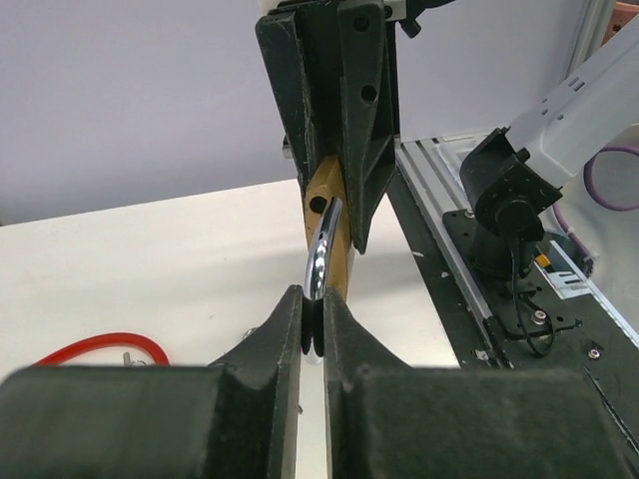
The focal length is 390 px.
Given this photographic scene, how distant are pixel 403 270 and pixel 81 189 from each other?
0.578 meters

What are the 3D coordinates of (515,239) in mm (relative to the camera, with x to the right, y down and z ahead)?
(185, -6, 367)

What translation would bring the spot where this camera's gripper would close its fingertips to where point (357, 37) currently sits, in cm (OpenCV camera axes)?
(2.1, -11.7, 3.4)

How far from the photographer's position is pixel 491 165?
1.179ft

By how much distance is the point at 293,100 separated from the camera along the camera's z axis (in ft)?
0.667

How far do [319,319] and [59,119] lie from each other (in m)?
0.657

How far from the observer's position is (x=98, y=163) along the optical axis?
2.135 feet

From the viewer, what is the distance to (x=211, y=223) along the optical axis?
1.900ft

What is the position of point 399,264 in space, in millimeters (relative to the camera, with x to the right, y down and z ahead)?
(95, 24, 474)

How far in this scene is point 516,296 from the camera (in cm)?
37.8

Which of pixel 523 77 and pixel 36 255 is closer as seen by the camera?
pixel 36 255

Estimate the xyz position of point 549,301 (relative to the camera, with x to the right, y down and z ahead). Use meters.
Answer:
(0.236, 0.059, 0.398)

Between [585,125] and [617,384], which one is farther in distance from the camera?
[617,384]

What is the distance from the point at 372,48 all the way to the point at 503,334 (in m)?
0.313

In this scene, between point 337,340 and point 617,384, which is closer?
point 337,340

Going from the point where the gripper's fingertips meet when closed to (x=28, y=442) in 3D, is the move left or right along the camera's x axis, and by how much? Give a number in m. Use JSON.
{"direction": "left", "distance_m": 0.020}

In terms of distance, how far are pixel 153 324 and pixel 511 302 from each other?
395 millimetres

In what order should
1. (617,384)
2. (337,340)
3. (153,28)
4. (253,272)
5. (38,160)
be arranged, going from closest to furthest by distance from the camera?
(337,340) < (617,384) < (253,272) < (153,28) < (38,160)

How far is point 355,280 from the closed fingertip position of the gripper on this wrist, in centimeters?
31.7

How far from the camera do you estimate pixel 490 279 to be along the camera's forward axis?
1.403 ft

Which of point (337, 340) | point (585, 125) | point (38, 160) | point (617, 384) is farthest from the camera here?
point (38, 160)

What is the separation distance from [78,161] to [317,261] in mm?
661

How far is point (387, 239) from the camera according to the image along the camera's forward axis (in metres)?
0.508

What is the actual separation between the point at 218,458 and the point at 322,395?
349 mm

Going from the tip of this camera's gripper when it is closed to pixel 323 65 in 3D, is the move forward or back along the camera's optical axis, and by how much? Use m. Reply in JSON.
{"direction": "forward", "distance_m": 0.058}

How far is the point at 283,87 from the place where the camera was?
0.665 feet

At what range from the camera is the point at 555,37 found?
1.969 feet
